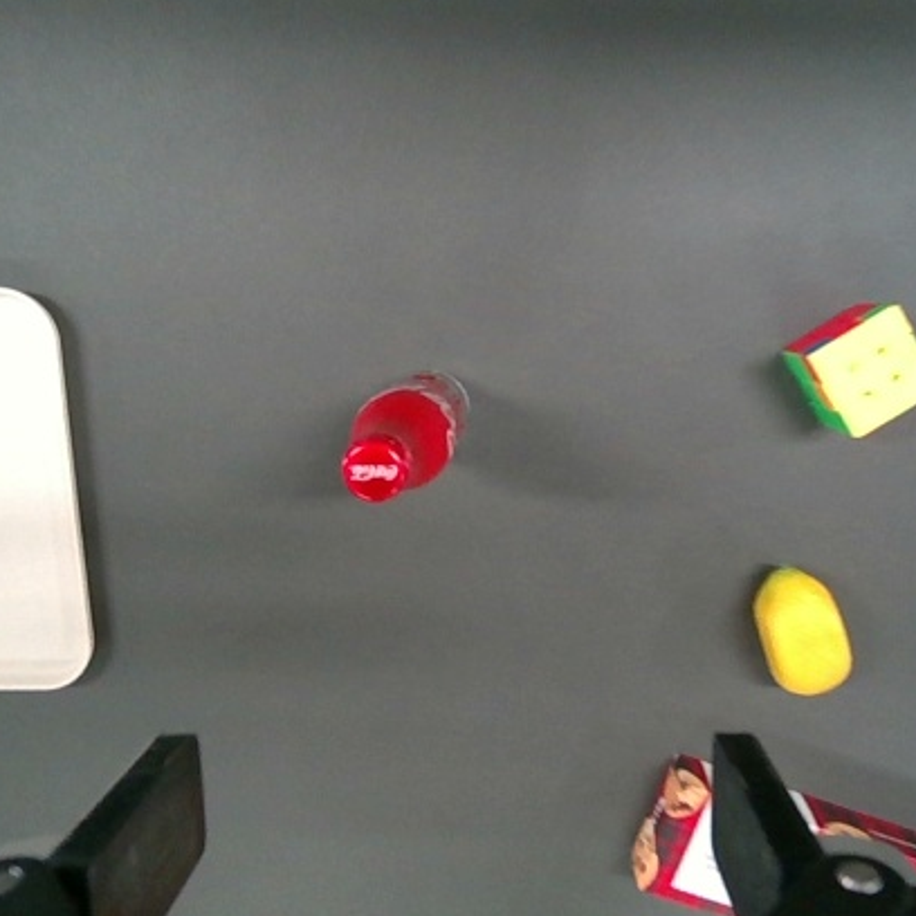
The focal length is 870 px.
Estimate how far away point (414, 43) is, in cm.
50.8
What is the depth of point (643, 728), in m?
0.587
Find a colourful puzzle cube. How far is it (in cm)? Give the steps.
Location: (863, 371)
Opposite edges: (833, 317), (890, 418)
Size in the image = sqrt((890 - 833)^2 + (418 - 317)^2) = 116 px
Real size ≈ 6.9 cm
Distance = focal length * real size / size in the image = 870 * 6.9 / 116 = 51.8 cm
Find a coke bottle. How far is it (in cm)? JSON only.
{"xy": [409, 427], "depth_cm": 40.9}
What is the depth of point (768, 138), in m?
0.516
